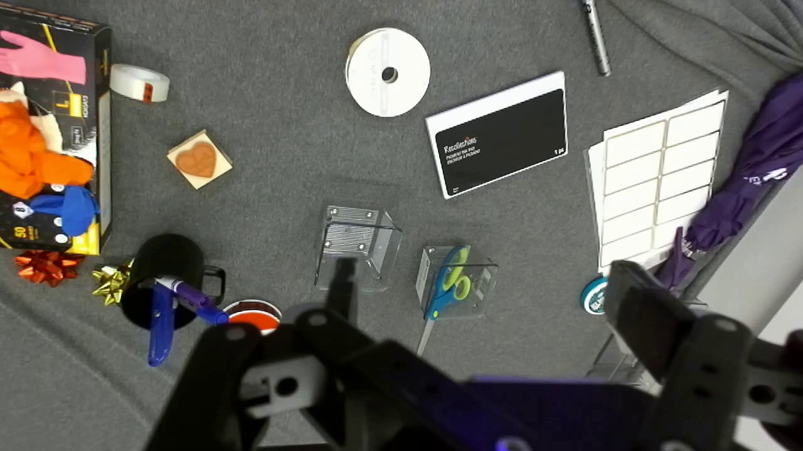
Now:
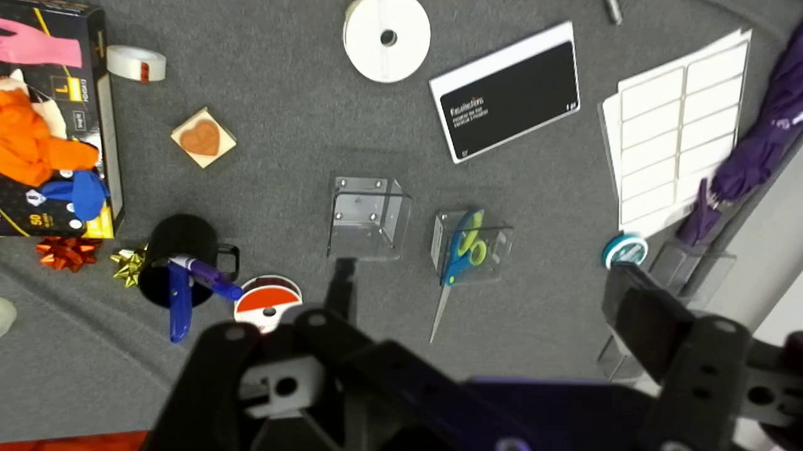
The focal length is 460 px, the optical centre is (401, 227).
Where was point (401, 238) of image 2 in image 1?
[389, 269]
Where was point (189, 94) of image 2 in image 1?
[188, 116]
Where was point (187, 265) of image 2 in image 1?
[173, 287]
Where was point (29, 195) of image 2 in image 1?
[16, 207]
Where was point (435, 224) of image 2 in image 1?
[422, 257]
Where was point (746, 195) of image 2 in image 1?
[719, 246]
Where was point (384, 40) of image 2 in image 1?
[385, 76]
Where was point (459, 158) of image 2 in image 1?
[449, 194]
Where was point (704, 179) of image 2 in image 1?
[679, 228]
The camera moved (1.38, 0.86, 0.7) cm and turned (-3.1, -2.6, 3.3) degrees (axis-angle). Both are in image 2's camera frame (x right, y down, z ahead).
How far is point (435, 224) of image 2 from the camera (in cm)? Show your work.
Same point in image 1: (422, 257)
Lens distortion: small
With the camera's turn undone = (422, 257) rotated by (3.1, 2.6, -3.3) degrees = (444, 230)
Parallax in x = 444 − 435 = 9 px, too small to triangulate
Depth by eye ≈ 70.3 cm
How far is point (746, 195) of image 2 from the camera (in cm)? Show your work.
Same point in image 1: (719, 246)
Lens distortion: small
With the camera's turn undone = (719, 246) rotated by (3.1, 2.6, -3.3) degrees = (751, 202)
Parallax in y = 202 − 195 = 7 px, too small to triangulate
Depth by eye ≈ 86.6 cm
